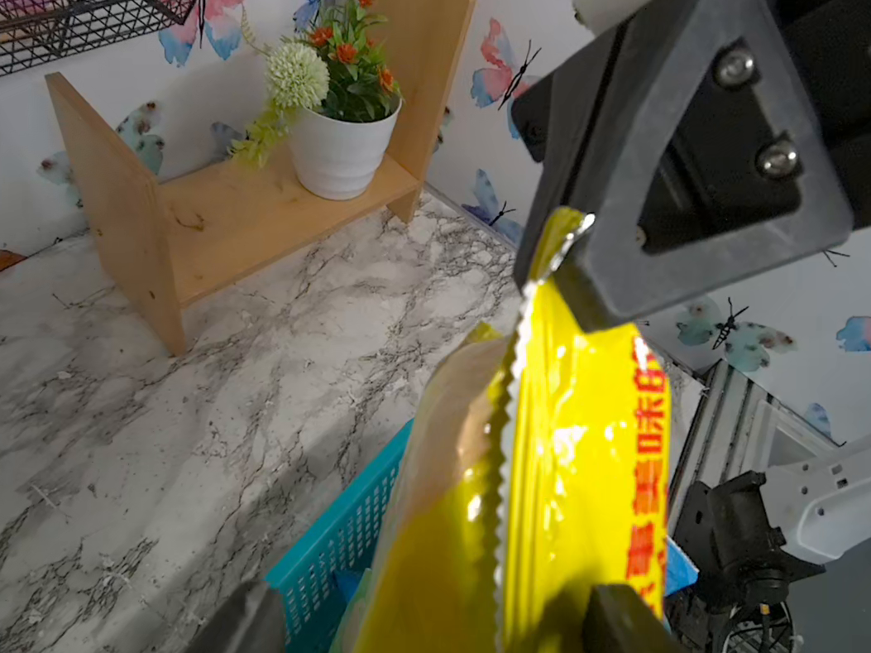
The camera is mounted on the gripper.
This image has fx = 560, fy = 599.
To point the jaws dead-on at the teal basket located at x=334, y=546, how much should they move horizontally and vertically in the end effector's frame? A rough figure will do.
The gripper should go 0.08m left and 0.27m down.

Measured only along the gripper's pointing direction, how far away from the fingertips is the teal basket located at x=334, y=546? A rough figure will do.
0.24m from the fingertips.

